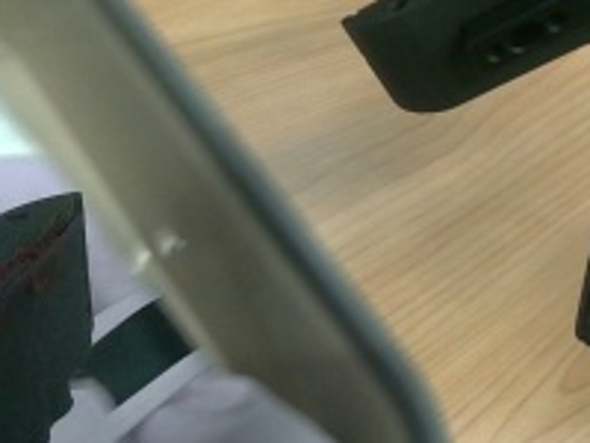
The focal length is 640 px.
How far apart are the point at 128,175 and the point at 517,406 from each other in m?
0.17

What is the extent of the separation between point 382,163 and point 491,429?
0.12 meters

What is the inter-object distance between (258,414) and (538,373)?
15.1 centimetres

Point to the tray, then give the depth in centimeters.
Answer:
(302,302), 16.6 centimeters

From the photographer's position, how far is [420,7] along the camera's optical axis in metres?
0.11

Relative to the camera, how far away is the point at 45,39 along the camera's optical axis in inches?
9.13

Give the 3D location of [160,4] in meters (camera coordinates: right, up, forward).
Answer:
(-0.065, 0.105, 0.306)

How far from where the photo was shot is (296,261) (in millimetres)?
163

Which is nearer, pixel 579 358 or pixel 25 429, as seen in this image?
pixel 25 429

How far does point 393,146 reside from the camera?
0.30 meters

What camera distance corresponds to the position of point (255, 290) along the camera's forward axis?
0.599ft

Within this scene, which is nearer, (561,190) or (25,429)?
(25,429)

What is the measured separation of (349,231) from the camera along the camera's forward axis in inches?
10.50

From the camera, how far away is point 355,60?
0.32 metres

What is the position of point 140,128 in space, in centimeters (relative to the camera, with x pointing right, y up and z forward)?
(-4.9, 2.9, 20.1)

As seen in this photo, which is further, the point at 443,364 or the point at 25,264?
the point at 443,364

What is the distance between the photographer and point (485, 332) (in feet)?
0.85
